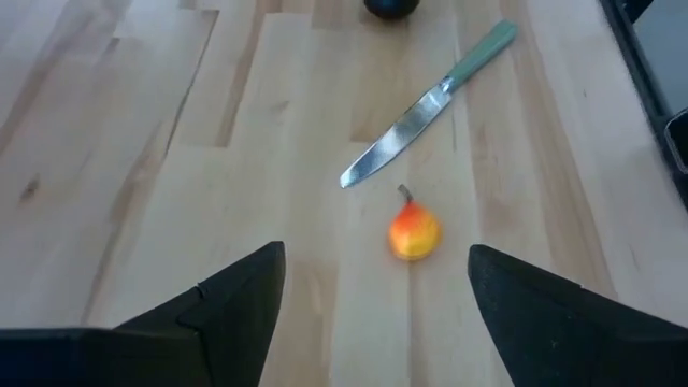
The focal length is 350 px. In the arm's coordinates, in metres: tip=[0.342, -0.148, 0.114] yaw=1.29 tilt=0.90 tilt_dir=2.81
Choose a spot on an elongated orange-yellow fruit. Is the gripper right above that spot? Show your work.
Elongated orange-yellow fruit: pixel (414, 229)
Where the gripper would land: (352, 324)
Offset right in the image ≈ 0.033 m
Offset up in the image ≈ 0.046 m
Image right, in the arm's axes = (cos(yaw), sin(yaw)) = (cos(1.29), sin(1.29)) = (0.277, 0.961)
Image up, in the arm's axes = (-sin(yaw), cos(yaw)) = (-0.961, 0.277)
Move = offset right × image right + offset up × image up = 0.033 × (0.277, 0.961) + 0.046 × (-0.961, 0.277) = (-0.035, 0.044) m
Goal = tip + move = (0.342, -0.148) + (-0.035, 0.044) = (0.307, -0.104) m
Distance to move = √((-0.035)² + 0.044²) = 0.056 m
Lined up (within 0.02 m)? 0.056 ≥ 0.02, so no
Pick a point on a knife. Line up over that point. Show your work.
Knife: pixel (424, 112)
Where the gripper would land: (352, 324)
Offset right in the image ≈ 0.053 m
Offset up in the image ≈ 0.152 m
Image right, in the arm's axes = (cos(yaw), sin(yaw)) = (cos(1.29), sin(1.29)) = (0.277, 0.961)
Image up, in the arm's axes = (-sin(yaw), cos(yaw)) = (-0.961, 0.277)
Move = offset right × image right + offset up × image up = 0.053 × (0.277, 0.961) + 0.152 × (-0.961, 0.277) = (-0.131, 0.093) m
Goal = tip + move = (0.342, -0.148) + (-0.131, 0.093) = (0.211, -0.055) m
Distance to move = √((-0.131)² + 0.093²) = 0.161 m
Lined up before moving (within 0.02 m)? 0.161 ≥ 0.02, so no
